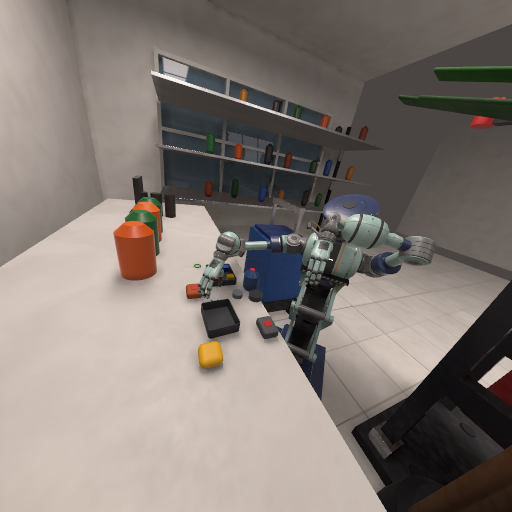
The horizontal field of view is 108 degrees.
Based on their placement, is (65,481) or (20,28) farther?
(20,28)

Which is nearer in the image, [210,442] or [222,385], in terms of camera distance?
[210,442]

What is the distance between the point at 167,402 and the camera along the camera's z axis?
1.535ft

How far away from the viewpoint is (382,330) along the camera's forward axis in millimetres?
2245

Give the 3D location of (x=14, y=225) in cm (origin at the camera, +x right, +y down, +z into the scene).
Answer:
(-216.4, -27.3, 163.9)

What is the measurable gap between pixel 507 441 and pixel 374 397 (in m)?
0.914

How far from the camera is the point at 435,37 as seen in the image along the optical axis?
2966 mm

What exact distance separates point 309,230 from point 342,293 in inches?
136.00

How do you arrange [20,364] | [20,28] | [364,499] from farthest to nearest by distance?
[20,28], [20,364], [364,499]

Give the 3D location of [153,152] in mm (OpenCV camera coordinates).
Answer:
(-2037, -2057, 3634)

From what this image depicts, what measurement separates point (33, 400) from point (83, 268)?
64.1 centimetres

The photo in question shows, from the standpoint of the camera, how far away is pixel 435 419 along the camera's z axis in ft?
4.421

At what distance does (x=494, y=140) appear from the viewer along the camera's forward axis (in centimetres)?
572.9

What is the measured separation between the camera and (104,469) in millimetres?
356

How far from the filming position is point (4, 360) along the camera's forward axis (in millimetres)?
495

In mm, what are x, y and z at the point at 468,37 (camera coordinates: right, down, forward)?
(3330, -3425, 2866)

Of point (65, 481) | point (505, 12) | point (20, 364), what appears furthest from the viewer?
point (505, 12)

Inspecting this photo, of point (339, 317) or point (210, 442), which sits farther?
point (339, 317)

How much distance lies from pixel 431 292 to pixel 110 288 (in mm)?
4700

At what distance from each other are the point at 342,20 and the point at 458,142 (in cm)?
673.8

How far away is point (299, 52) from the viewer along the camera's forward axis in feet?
12.391

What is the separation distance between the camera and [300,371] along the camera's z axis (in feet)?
1.965

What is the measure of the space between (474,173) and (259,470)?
32.287 ft
